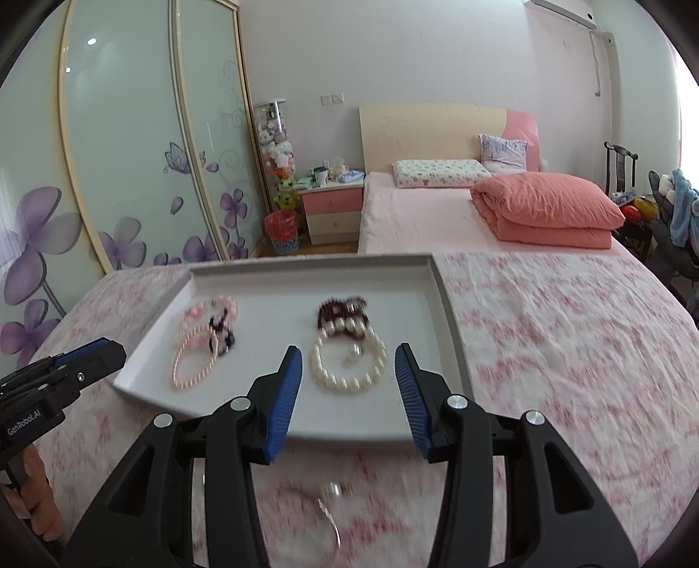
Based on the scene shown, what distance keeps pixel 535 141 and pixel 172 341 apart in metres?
2.536

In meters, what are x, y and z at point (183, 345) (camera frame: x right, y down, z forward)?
(-0.175, 0.066, 0.241)

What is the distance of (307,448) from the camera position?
0.515ft

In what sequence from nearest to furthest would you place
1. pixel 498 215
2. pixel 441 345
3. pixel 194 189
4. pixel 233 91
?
pixel 441 345
pixel 498 215
pixel 194 189
pixel 233 91

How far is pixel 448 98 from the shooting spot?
1.649 m

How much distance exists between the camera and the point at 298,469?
149 millimetres

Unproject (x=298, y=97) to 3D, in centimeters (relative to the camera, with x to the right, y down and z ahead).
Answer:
(-40.8, -149.6, 176.2)

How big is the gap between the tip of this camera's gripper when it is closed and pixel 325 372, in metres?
0.090

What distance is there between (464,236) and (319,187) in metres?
1.182

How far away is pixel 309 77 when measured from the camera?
1658 millimetres

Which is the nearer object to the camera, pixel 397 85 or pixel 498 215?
pixel 498 215

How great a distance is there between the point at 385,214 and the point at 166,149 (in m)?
1.223

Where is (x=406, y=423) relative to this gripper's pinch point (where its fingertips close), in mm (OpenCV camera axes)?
(40, 63, 42)

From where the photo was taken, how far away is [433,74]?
1550 mm

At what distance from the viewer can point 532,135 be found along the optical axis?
1.591 metres

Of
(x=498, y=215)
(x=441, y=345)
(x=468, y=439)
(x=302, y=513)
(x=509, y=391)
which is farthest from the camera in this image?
(x=498, y=215)

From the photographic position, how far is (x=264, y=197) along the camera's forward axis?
2204 millimetres

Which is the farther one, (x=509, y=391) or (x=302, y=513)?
(x=509, y=391)

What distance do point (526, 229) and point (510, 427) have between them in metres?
1.108

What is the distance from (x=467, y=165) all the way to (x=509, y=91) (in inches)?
35.77

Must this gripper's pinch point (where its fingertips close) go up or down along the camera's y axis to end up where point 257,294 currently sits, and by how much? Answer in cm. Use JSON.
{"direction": "up", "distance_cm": 2.3}

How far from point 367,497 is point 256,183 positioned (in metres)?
2.301

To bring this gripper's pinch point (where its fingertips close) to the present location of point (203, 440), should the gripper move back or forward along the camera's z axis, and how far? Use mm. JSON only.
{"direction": "back", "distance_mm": 67}

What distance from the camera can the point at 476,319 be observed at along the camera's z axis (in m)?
0.249

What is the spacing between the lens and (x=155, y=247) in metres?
1.055

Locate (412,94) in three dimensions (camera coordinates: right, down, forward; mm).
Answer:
(493, -1465, 1674)

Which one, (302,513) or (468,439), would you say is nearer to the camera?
(468,439)
